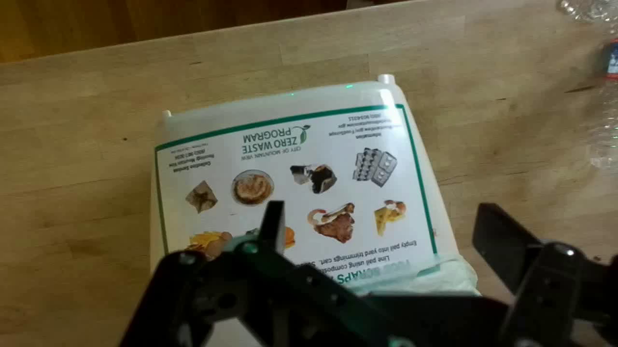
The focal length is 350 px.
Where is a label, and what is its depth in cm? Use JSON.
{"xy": [329, 160], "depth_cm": 24.3}
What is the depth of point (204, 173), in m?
0.250
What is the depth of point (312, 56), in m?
0.376
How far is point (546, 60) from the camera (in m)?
0.387
